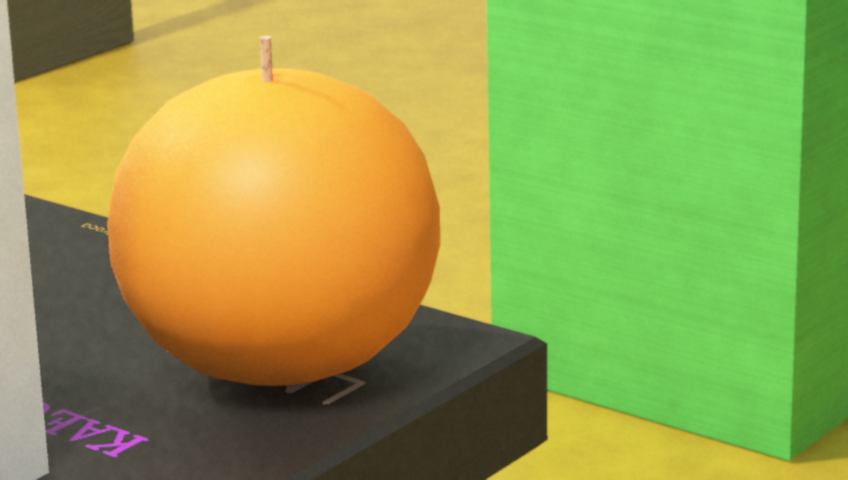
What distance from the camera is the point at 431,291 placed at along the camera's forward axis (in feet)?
8.072

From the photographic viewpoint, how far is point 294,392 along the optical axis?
0.552 m

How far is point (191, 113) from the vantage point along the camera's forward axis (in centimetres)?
53.2

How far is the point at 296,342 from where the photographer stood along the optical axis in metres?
0.525

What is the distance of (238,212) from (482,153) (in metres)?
2.348

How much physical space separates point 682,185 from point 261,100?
1.547 metres

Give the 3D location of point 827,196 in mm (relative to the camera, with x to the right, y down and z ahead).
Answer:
(342, -37, 2027)

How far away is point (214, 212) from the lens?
51.6 cm

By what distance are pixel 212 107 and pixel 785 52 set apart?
146.7cm

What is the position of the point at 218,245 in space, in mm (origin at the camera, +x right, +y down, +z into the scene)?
(-44, 1, 516)

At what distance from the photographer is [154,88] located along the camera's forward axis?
312.9 cm

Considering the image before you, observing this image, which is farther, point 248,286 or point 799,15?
point 799,15

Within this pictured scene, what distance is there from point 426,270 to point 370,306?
0.020 m

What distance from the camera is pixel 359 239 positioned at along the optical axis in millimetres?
521

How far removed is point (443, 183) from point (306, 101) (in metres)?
2.233

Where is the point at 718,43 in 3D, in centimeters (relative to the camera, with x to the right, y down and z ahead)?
(24.5, -16.4, 198.9)

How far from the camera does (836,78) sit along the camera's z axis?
78.56 inches

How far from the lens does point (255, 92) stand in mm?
534

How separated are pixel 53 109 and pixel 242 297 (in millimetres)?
2580
